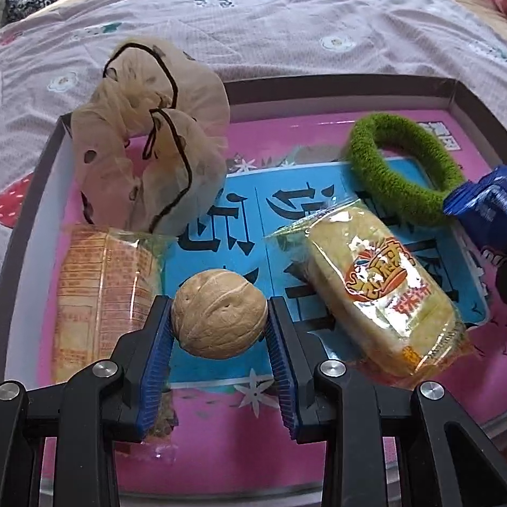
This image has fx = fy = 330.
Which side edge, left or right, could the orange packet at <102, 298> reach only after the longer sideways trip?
right
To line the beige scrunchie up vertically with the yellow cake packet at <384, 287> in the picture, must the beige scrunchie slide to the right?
yes
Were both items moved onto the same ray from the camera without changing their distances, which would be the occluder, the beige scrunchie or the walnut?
the walnut
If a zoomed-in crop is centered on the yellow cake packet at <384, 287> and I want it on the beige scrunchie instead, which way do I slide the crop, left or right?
left
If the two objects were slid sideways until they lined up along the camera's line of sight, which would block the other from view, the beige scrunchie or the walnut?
the walnut
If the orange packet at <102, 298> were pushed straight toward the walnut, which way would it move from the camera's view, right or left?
right
